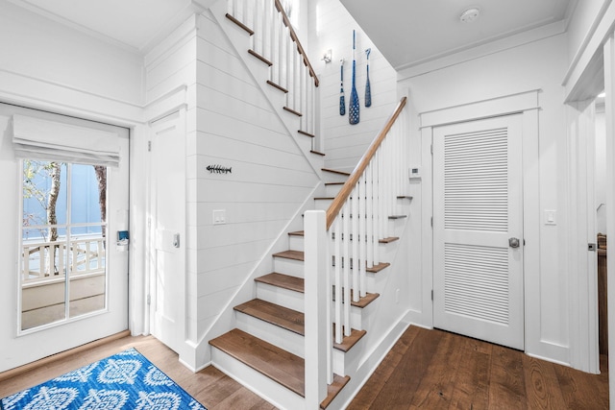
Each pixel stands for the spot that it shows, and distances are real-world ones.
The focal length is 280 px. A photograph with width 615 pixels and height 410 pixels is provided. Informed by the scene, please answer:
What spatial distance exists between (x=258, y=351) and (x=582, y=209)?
8.56 feet

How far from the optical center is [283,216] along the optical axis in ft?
9.37

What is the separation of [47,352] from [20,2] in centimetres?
263

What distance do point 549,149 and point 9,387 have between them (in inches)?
171

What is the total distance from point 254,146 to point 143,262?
155cm

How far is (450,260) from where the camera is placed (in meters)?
2.68

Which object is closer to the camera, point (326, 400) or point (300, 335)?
point (326, 400)

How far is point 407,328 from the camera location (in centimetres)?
277

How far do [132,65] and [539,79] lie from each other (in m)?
3.54

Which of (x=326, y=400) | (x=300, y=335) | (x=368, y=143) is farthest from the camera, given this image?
(x=368, y=143)

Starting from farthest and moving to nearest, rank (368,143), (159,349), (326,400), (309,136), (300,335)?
(368,143)
(309,136)
(159,349)
(300,335)
(326,400)

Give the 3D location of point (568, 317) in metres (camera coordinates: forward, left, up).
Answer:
(2.12, -2.00, -0.86)

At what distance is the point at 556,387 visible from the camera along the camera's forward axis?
188 cm

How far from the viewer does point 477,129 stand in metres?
2.53

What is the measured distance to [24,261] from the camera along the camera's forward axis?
213 centimetres

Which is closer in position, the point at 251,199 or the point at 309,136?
the point at 251,199

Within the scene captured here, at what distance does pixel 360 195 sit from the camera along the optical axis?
2.03 metres

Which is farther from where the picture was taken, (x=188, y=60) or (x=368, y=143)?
(x=368, y=143)

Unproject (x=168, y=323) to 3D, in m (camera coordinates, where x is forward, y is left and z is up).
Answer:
(2.40, 1.20, -1.02)

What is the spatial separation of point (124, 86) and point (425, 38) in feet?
9.00

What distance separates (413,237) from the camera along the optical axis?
2.86 meters

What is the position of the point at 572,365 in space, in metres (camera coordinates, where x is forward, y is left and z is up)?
(2.09, -2.00, -1.21)

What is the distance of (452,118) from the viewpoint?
263cm
